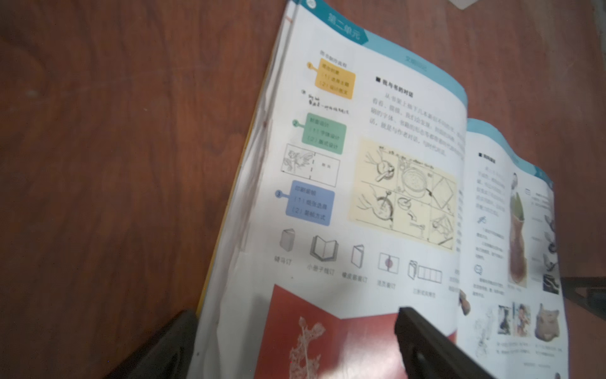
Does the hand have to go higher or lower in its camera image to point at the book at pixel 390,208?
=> Seen from the hand camera, aiming at the book at pixel 390,208 calls for a shift up.
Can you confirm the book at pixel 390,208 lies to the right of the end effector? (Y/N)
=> Y
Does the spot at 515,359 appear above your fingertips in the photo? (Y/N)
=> N.
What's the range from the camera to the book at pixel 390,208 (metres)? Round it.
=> The camera sees the book at pixel 390,208 at a depth of 0.13 metres.
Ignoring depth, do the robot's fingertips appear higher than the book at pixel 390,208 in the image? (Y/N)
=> N.
